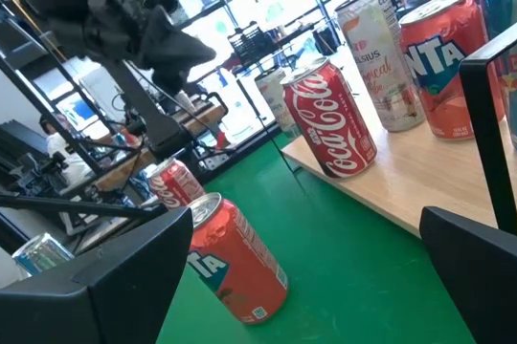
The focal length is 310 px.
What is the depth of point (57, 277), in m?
0.06
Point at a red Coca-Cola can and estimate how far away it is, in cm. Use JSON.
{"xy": [176, 187], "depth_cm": 47.8}
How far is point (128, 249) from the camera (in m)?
0.07
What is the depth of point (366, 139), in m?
0.33
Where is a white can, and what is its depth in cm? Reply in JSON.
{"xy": [368, 22], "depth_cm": 30.6}
